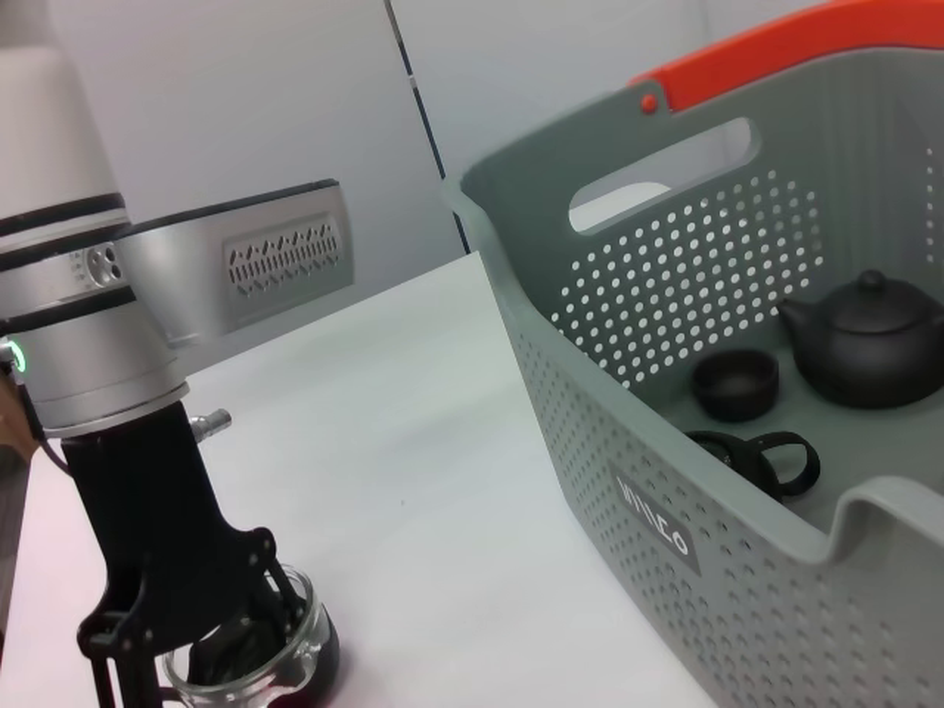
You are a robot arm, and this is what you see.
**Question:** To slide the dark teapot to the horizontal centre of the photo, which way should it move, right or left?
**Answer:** left

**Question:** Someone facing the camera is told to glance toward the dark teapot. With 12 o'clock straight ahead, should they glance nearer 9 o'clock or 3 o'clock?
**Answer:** 9 o'clock

